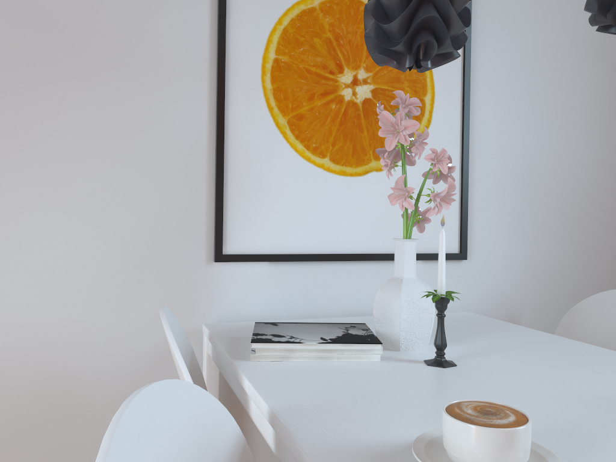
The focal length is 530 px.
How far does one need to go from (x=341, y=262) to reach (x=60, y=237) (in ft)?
2.52

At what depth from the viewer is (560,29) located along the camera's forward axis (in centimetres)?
181

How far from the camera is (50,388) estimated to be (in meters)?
1.33

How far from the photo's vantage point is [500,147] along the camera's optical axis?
1.74 m

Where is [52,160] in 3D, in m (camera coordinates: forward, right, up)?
(1.33, -0.60, 0.16)

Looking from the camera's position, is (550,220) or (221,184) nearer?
(221,184)

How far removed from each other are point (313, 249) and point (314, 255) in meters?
0.02

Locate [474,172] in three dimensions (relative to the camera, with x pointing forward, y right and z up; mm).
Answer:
(1708, 586, 167)

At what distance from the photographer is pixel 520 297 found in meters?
1.77

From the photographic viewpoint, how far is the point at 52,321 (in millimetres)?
1331

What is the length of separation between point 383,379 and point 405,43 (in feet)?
1.85

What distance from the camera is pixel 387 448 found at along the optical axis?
65cm

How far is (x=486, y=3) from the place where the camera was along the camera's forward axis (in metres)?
1.71

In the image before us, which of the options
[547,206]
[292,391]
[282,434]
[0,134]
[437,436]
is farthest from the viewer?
[547,206]

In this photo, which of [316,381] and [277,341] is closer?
[316,381]

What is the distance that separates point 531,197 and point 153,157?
123 cm

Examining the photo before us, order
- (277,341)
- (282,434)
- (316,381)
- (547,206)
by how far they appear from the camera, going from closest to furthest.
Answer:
1. (282,434)
2. (316,381)
3. (277,341)
4. (547,206)

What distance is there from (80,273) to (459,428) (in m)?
1.06

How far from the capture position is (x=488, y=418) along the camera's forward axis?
577 mm

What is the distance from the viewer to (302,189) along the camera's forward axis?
4.98 ft

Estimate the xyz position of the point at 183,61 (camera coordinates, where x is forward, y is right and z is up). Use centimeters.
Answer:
(142, -29, 44)

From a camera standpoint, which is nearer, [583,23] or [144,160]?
[144,160]

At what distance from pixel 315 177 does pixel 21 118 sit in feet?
2.54
